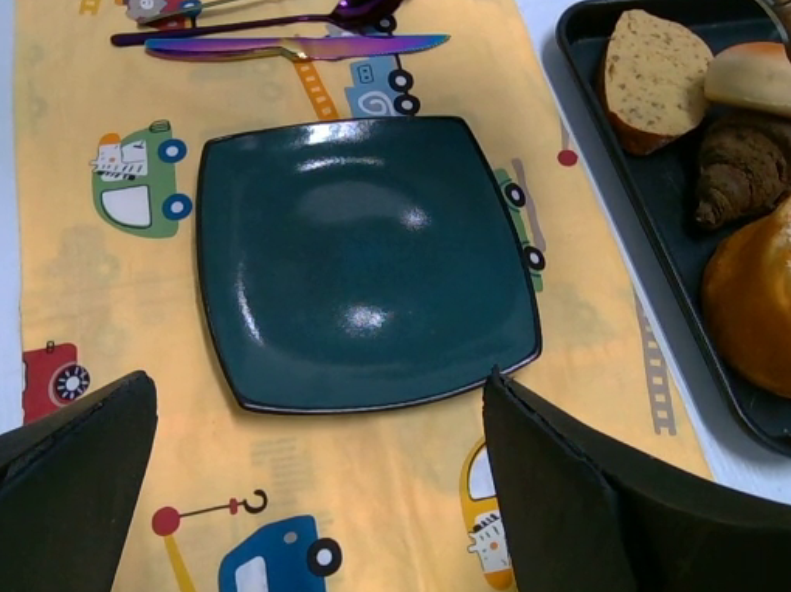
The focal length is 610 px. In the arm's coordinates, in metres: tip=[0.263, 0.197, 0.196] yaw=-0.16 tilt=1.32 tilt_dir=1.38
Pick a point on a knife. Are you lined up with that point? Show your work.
Knife: at (200, 48)
Spot straight below the gripper: (294, 496)
Offset right in the picture ≈ -0.078 m
Offset up in the picture ≈ 0.302 m
Picture right, in the arm's axes = (cos(yaw), sin(yaw)) = (cos(-0.16), sin(-0.16)) = (0.987, -0.159)
Picture up, in the arm's axes = (-sin(yaw), cos(yaw)) = (0.159, 0.987)
Move = offset right × picture right + offset up × picture up = -0.078 × (0.987, -0.159) + 0.302 × (0.159, 0.987) = (-0.029, 0.310) m
New position = tip + move = (0.263, 0.197) + (-0.029, 0.310) = (0.234, 0.507) m
Distance to move = √((-0.029)² + 0.310²) = 0.311 m
Lined up (within 0.02 m)? 0.311 ≥ 0.02, so no
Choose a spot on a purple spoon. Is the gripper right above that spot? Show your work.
Purple spoon: at (373, 0)
Spot straight below the gripper: (294, 496)
Offset right in the picture ≈ 0.041 m
Offset up in the picture ≈ 0.342 m
Picture right, in the arm's axes = (cos(yaw), sin(yaw)) = (cos(-0.16), sin(-0.16)) = (0.987, -0.159)
Picture up, in the arm's axes = (-sin(yaw), cos(yaw)) = (0.159, 0.987)
Move = offset right × picture right + offset up × picture up = 0.041 × (0.987, -0.159) + 0.342 × (0.159, 0.987) = (0.095, 0.331) m
New position = tip + move = (0.263, 0.197) + (0.095, 0.331) = (0.358, 0.528) m
Distance to move = √(0.095² + 0.331²) = 0.344 m
Lined up (within 0.02 m)? 0.344 ≥ 0.02, so no
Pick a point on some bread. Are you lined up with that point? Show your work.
Bread: at (656, 62)
Spot straight below the gripper: (294, 496)
Offset right in the picture ≈ 0.241 m
Offset up in the picture ≈ 0.296 m
Picture right, in the arm's axes = (cos(yaw), sin(yaw)) = (cos(-0.16), sin(-0.16)) = (0.987, -0.159)
Picture up, in the arm's axes = (-sin(yaw), cos(yaw)) = (0.159, 0.987)
Move = offset right × picture right + offset up × picture up = 0.241 × (0.987, -0.159) + 0.296 × (0.159, 0.987) = (0.285, 0.254) m
New position = tip + move = (0.263, 0.197) + (0.285, 0.254) = (0.548, 0.451) m
Distance to move = √(0.285² + 0.254²) = 0.382 m
Lined up (within 0.02 m)? 0.382 ≥ 0.02, so no
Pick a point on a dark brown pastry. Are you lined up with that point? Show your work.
Dark brown pastry: at (756, 155)
Spot straight below the gripper: (294, 496)
Offset right in the picture ≈ 0.280 m
Offset up in the picture ≈ 0.206 m
Picture right, in the arm's axes = (cos(yaw), sin(yaw)) = (cos(-0.16), sin(-0.16)) = (0.987, -0.159)
Picture up, in the arm's axes = (-sin(yaw), cos(yaw)) = (0.159, 0.987)
Move = offset right × picture right + offset up × picture up = 0.280 × (0.987, -0.159) + 0.206 × (0.159, 0.987) = (0.309, 0.159) m
New position = tip + move = (0.263, 0.197) + (0.309, 0.159) = (0.572, 0.356) m
Distance to move = √(0.309² + 0.159²) = 0.348 m
Lined up (within 0.02 m)? 0.348 ≥ 0.02, so no
